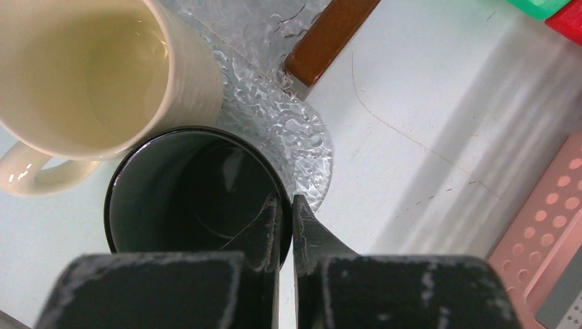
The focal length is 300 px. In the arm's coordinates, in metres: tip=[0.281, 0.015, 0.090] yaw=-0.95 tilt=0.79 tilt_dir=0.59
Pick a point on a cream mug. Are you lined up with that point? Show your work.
Cream mug: pixel (112, 78)
Where the gripper would land, going straight down: (288, 181)
Gap right in the picture ≈ -0.125 m
Gap up in the picture ≈ 0.077 m
Picture right, in the arm's axes = (cos(yaw), sin(yaw)) = (cos(-0.95), sin(-0.95)) = (0.582, -0.813)
Picture up, in the arm's axes = (-sin(yaw), cos(yaw)) = (0.813, 0.582)
Move = gap right · picture right + gap up · picture up = -0.125 · (0.582, -0.813) + 0.077 · (0.813, 0.582) = (-0.010, 0.146) m
New position = tip + move = (0.281, 0.015) + (-0.010, 0.146) = (0.271, 0.161) m
Length of the move = √((-0.010)² + 0.146²) = 0.146 m
Lined up (within 0.02 m)? 0.146 ≥ 0.02, so no
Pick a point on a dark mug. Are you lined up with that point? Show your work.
Dark mug: pixel (195, 183)
Where the gripper would land, going straight down: (288, 181)
Gap right in the picture ≈ -0.062 m
Gap up in the picture ≈ 0.004 m
Picture right, in the arm's axes = (cos(yaw), sin(yaw)) = (cos(-0.95), sin(-0.95)) = (0.582, -0.813)
Picture up, in the arm's axes = (-sin(yaw), cos(yaw)) = (0.813, 0.582)
Move = gap right · picture right + gap up · picture up = -0.062 · (0.582, -0.813) + 0.004 · (0.813, 0.582) = (-0.033, 0.053) m
New position = tip + move = (0.281, 0.015) + (-0.033, 0.053) = (0.248, 0.068) m
Length of the move = √((-0.033)² + 0.053²) = 0.062 m
Lined up (within 0.02 m)? 0.062 ≥ 0.02, so no
